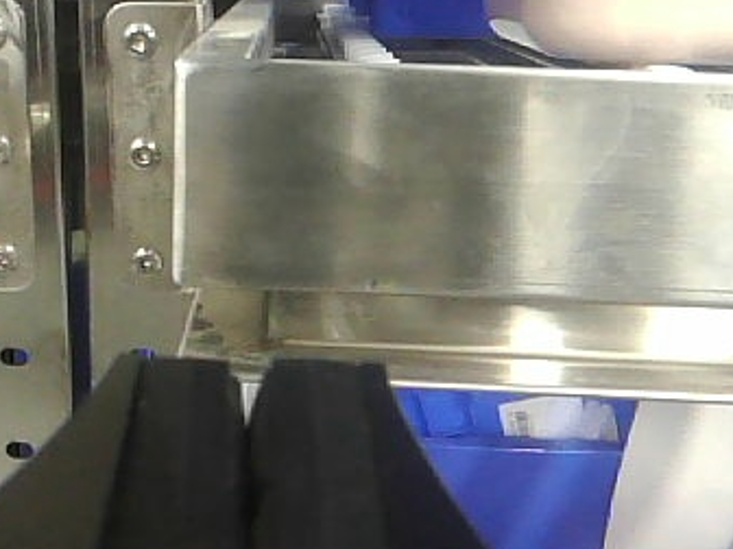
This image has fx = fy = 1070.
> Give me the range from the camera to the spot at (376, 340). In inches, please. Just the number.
13.4
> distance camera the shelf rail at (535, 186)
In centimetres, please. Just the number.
30.6
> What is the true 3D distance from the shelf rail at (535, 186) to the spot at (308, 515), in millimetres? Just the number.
231
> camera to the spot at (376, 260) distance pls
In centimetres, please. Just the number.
30.6
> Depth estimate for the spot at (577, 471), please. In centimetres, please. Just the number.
95.4
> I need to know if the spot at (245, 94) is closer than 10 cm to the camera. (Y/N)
N.
